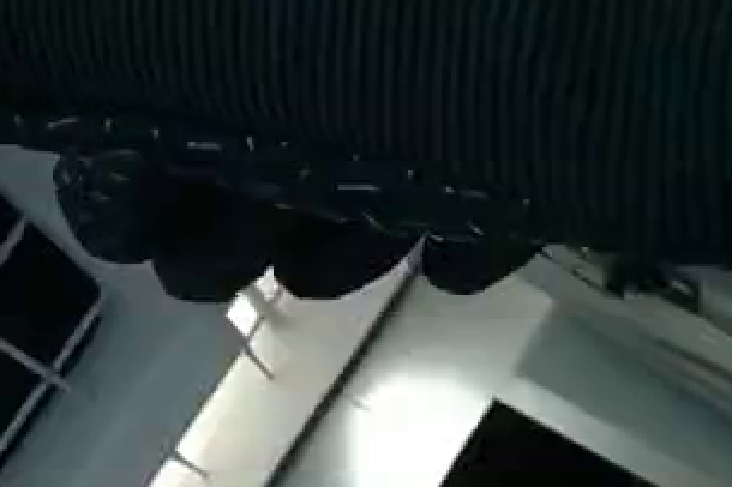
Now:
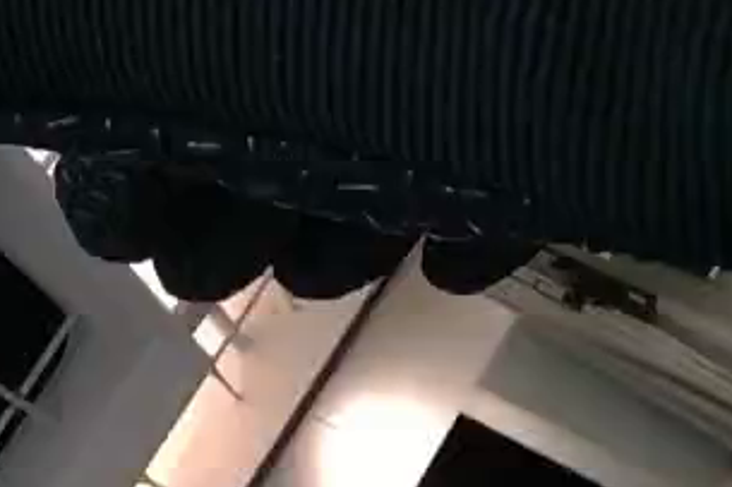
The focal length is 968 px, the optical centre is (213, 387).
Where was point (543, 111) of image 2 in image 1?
on the gripper
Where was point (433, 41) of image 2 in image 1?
on the gripper
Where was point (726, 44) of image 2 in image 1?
on the gripper
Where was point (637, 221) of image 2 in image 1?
on the gripper
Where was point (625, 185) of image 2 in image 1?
on the gripper
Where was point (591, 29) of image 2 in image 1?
on the gripper
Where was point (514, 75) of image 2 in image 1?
on the gripper
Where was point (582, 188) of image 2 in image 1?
on the gripper
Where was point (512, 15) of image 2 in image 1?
on the gripper
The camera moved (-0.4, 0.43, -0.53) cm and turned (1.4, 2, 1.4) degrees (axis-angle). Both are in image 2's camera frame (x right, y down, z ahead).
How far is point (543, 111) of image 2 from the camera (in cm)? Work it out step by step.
In image 1: it moves with the camera, so can't triangulate
Estimated depth ≈ 6.2 cm
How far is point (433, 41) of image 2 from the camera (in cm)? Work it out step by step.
In image 1: it moves with the camera, so can't triangulate
Estimated depth ≈ 6.3 cm
